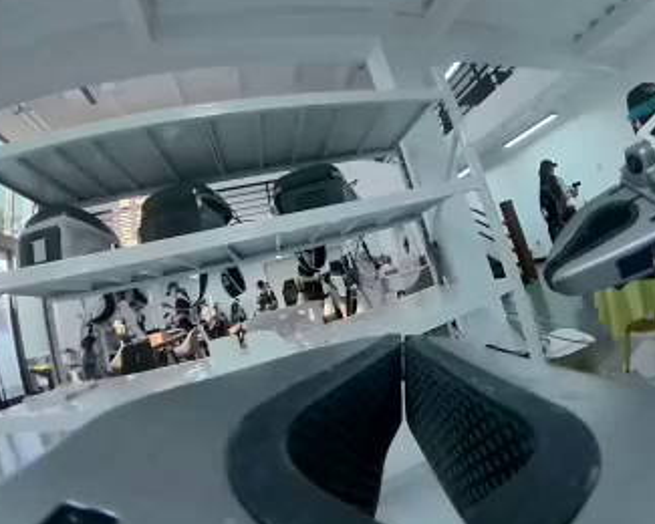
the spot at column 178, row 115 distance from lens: 0.91 m.
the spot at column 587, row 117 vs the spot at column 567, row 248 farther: The spot at column 587, row 117.
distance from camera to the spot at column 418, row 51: 1.72 m.
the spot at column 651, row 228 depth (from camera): 0.15 m.
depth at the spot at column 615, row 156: 2.96 m.
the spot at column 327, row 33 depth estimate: 1.60 m.
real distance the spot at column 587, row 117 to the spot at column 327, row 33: 4.31 m.
